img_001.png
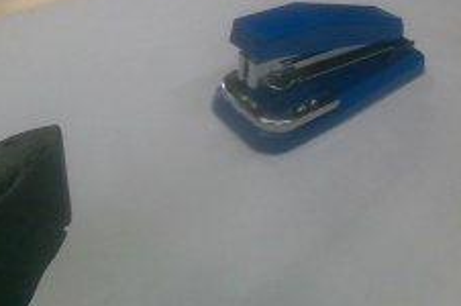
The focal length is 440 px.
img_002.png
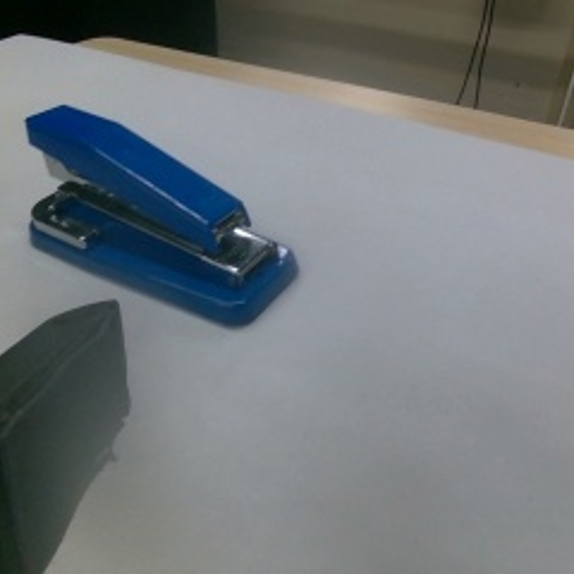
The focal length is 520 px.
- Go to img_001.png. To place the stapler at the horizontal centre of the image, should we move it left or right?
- left
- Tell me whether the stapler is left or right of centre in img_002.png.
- left
